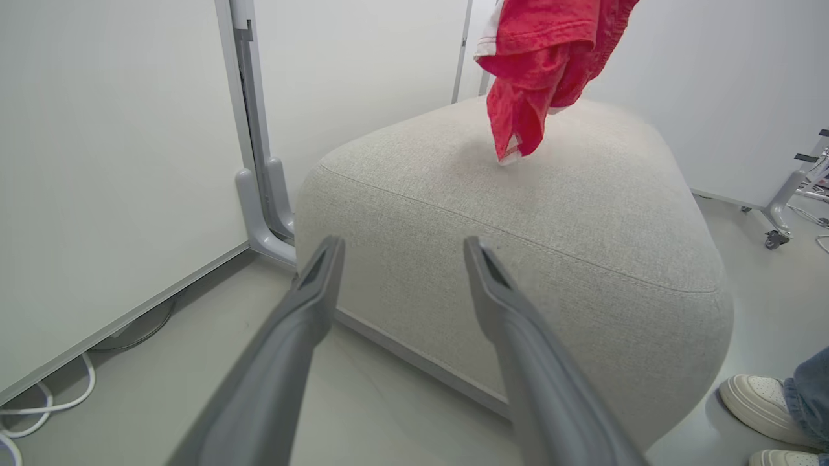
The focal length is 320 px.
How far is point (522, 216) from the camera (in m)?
0.34
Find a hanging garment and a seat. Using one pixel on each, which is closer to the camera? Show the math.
Hanging garment: pixel (544, 65), depth ≈ 30.4 cm
Seat: pixel (519, 213), depth ≈ 34.5 cm
Depths: 30.4 < 34.5
Closer to the camera: hanging garment
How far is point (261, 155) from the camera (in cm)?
65.3
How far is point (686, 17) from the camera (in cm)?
98.3
